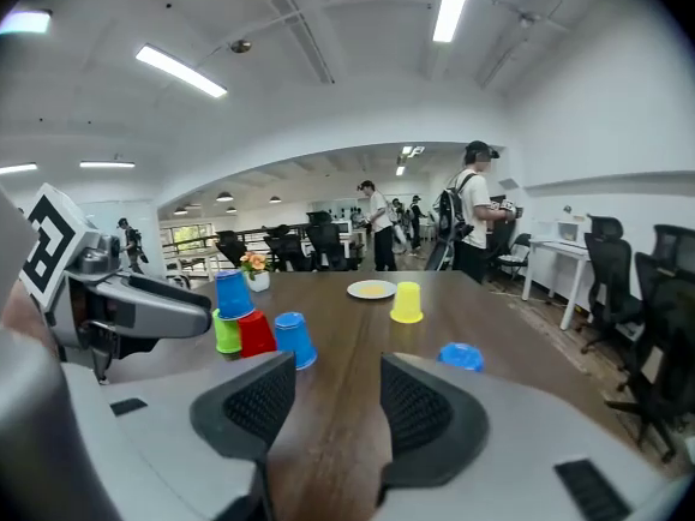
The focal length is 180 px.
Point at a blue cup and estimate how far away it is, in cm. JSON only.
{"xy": [293, 337], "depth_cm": 26.6}
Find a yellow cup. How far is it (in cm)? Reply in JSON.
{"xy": [407, 311], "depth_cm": 37.8}
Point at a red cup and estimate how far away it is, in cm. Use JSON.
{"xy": [258, 339], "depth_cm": 28.6}
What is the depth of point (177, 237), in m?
3.962
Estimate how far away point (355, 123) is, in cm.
227.2
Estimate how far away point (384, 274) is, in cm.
75.1
